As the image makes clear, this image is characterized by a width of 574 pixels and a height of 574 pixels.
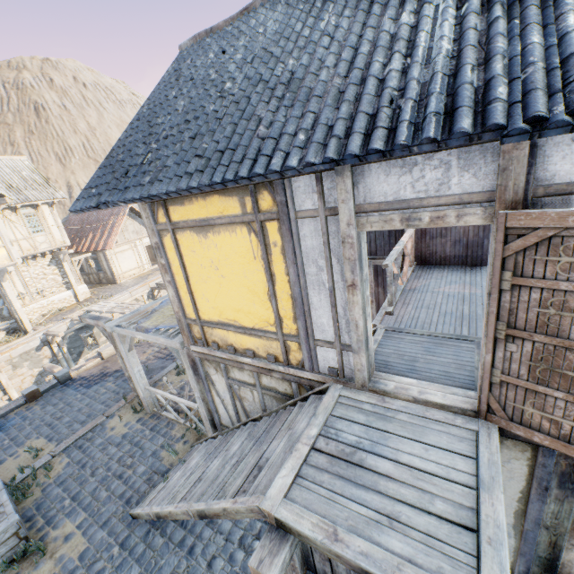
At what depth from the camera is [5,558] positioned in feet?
17.4

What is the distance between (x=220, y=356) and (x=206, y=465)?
186cm

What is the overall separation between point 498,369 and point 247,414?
14.3 feet

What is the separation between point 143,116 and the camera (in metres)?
5.41

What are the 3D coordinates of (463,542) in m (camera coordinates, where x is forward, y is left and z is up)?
(2.18, -1.34, -1.93)

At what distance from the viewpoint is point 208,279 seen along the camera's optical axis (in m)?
4.70

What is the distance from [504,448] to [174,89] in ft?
24.2

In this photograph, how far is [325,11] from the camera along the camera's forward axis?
3.76 meters

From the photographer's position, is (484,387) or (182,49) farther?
(182,49)

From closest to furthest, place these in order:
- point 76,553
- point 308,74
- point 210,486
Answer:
1. point 308,74
2. point 210,486
3. point 76,553

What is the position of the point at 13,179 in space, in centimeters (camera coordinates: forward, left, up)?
(1795, 1714, 670)

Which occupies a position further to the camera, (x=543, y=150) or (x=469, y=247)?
(x=469, y=247)

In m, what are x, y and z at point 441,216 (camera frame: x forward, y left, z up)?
(2.64, -1.43, 0.65)

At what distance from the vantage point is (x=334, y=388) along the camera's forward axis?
388cm

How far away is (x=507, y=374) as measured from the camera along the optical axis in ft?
8.98

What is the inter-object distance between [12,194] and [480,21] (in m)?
23.8

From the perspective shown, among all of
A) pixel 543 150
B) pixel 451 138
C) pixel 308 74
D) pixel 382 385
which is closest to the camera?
pixel 451 138

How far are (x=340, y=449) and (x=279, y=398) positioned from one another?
6.46ft

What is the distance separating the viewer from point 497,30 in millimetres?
2123

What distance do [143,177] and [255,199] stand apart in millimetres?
1766

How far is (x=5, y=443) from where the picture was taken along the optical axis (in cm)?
837

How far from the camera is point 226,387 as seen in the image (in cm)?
561

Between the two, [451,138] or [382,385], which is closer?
[451,138]
